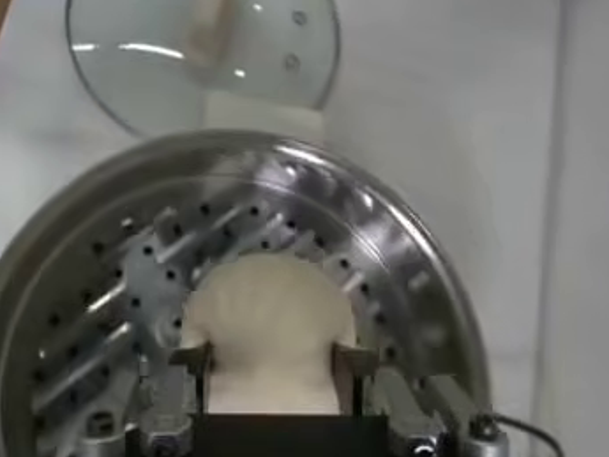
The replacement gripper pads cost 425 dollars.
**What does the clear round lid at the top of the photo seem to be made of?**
Glass with a metal rim

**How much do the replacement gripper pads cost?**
The replacement gripper pads cost 425 dollars.

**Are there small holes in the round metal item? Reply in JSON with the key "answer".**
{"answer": "yes"}

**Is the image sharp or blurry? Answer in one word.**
Blurry

**Which of these is closer to the viewer: the surface at (209, 147) or the surface at (579, 29)?**
Closer: the surface at (209, 147)

**Is distance camera to the surface at (136, 353) smaller than 80 cm? Return a boolean.**
True

**Is the cover at pixel (200, 18) less than 100 cm away from where the picture was taken? Return a boolean.**
True

**From this vantage point, how far off is the surface at (97, 104)? No need to be exact.**
Roughly 55 cm.

